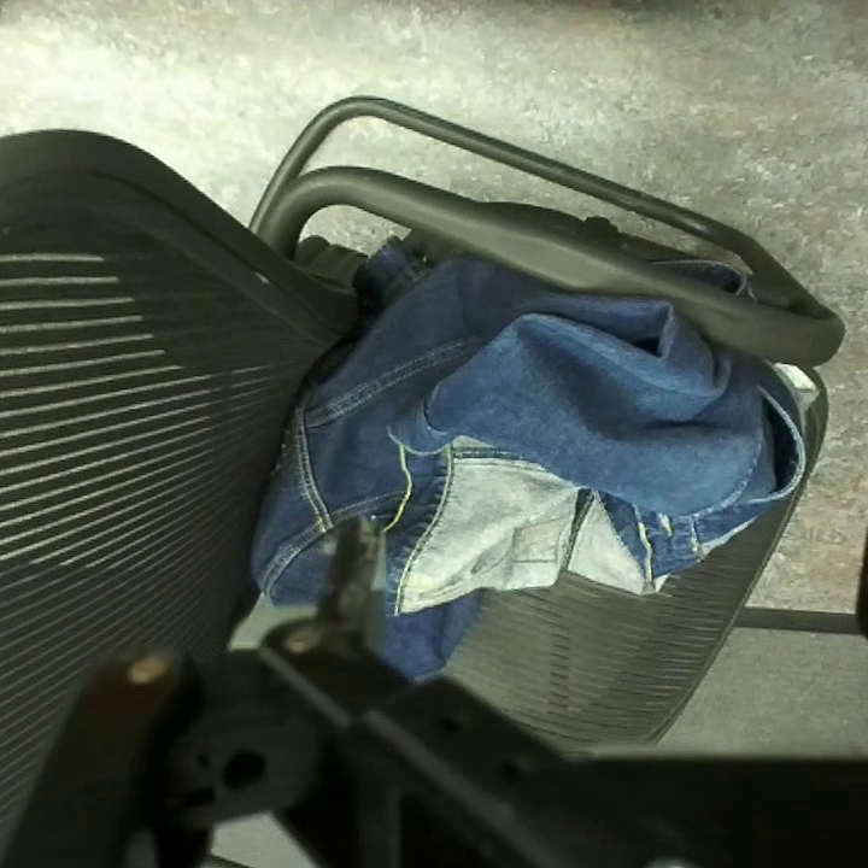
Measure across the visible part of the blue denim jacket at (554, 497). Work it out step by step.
True size: about 31.2 cm
Edges: (321, 382), (690, 565)
Size in pixels = sqrt((690 - 321)^2 + (565 - 382)^2) = 412 px
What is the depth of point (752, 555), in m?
0.860
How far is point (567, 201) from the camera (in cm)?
114.1
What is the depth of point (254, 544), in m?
0.711
